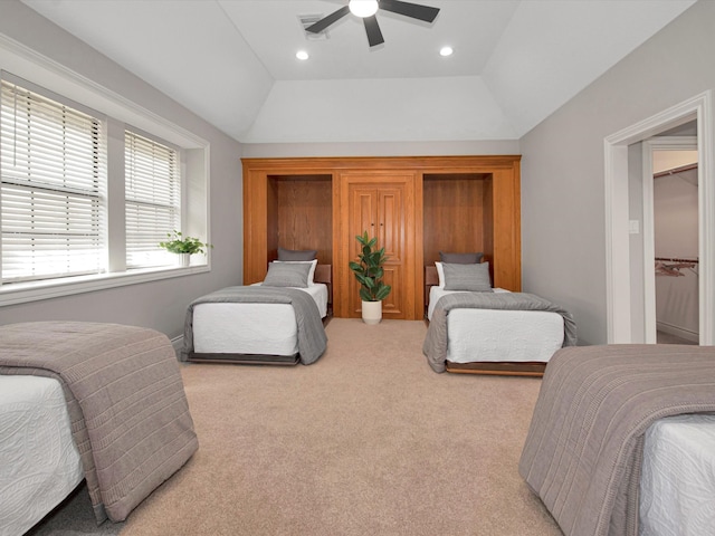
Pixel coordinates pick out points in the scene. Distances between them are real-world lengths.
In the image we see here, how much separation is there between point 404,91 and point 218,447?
447cm

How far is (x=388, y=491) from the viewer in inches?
61.0

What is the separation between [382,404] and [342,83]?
13.1 ft

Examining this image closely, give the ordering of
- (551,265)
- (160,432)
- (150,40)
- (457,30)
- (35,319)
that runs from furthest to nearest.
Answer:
1. (551,265)
2. (457,30)
3. (150,40)
4. (35,319)
5. (160,432)

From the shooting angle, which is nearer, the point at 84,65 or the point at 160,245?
the point at 84,65

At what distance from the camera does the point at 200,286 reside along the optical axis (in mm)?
4109

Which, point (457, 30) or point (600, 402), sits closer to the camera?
point (600, 402)

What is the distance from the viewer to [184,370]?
10.2 feet

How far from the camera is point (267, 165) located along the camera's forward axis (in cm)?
514

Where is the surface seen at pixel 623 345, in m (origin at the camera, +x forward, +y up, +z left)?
(1.42, -0.32, -1.09)

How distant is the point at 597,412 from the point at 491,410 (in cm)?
136

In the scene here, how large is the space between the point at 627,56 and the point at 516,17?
3.40ft

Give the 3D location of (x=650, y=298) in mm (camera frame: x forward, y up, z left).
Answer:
(3059, -270, -2577)

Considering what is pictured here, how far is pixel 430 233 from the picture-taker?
557 centimetres

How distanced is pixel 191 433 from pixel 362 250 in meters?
3.49

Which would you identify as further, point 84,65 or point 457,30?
point 457,30

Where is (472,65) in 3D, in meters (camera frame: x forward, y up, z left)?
(4.18, 2.43, -1.37)

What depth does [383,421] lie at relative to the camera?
2.18 meters

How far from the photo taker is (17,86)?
2.37 metres

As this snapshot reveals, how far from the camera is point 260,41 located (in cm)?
365

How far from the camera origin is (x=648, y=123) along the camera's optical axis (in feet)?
8.52

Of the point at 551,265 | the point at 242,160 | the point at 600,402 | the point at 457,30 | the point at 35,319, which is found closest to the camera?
the point at 600,402

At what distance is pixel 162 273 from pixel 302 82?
298cm
